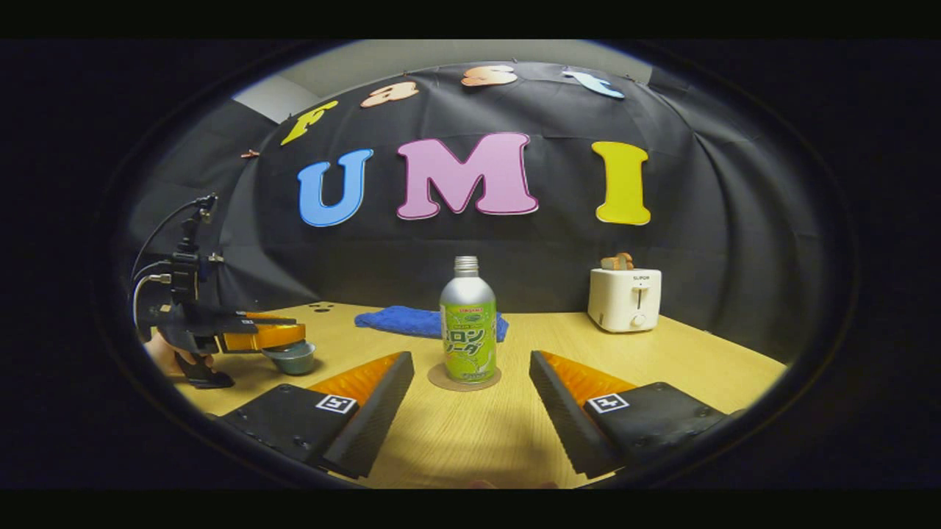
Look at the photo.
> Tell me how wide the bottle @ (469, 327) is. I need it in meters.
0.066 m
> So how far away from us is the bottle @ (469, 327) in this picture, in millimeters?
256 mm
